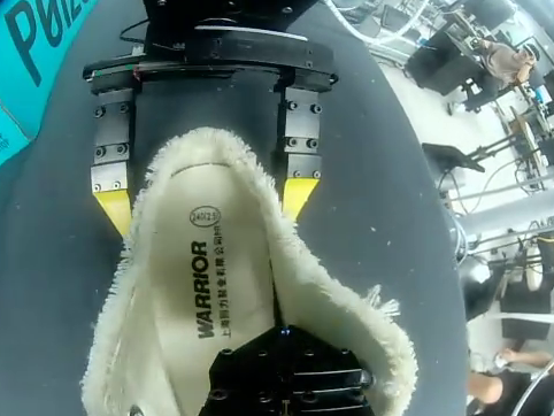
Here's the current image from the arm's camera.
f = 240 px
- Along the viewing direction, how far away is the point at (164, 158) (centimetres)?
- About 11.0 centimetres.
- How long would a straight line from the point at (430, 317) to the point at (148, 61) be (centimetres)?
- About 27.3 centimetres.
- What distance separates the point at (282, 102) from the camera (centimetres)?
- About 12.2 centimetres.
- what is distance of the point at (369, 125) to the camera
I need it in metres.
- About 0.214 metres.
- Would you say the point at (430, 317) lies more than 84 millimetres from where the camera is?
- Yes.
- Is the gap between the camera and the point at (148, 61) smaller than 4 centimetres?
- No.
